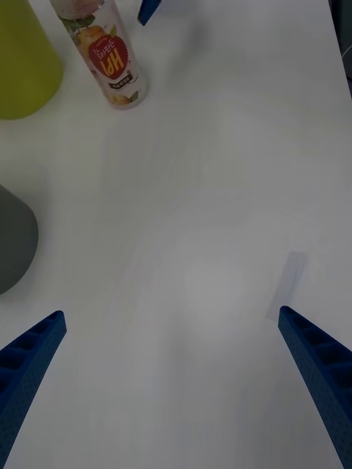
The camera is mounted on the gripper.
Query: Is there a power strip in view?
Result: No
